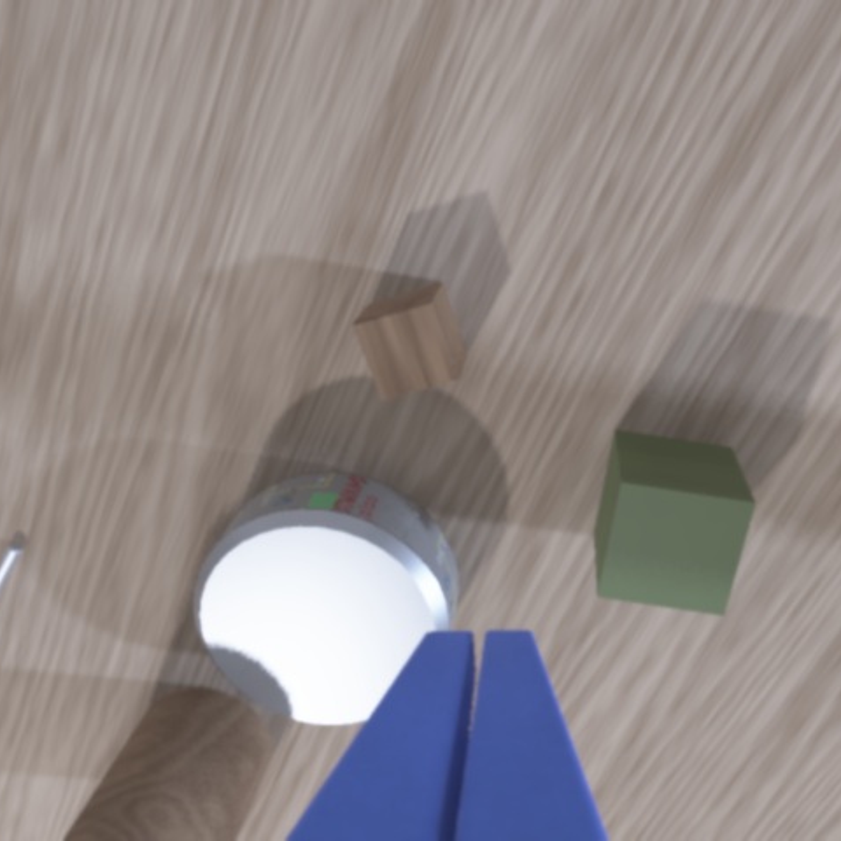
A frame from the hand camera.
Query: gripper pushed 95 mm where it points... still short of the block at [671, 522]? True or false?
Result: True
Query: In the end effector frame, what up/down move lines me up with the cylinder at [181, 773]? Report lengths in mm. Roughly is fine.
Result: 162 down
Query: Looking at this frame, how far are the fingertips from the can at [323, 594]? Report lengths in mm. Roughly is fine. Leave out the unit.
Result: 189
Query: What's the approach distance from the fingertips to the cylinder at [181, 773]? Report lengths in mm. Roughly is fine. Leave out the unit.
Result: 143
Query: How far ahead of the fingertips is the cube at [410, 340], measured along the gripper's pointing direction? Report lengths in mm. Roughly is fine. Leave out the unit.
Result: 160
